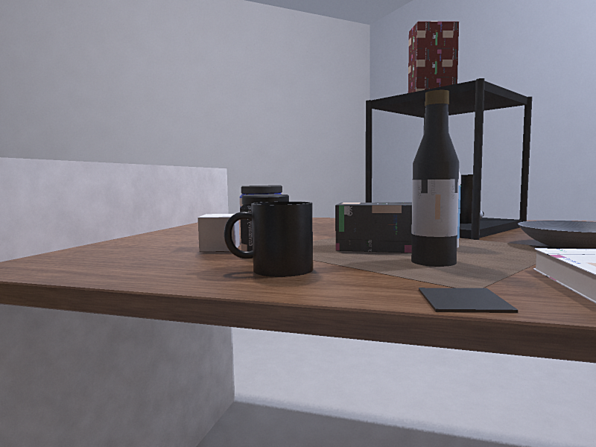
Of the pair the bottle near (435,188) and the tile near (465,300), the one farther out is the bottle.
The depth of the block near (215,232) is 26.3 inches.
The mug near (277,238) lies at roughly 19.1 inches from the camera.
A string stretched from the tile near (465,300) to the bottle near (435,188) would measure 7.4 inches.
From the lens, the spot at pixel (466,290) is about 16.1 inches away.
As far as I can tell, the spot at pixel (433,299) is 15.0 inches from the camera.
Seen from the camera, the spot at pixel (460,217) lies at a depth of 34.2 inches.
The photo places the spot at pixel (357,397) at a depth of 56.1 inches.
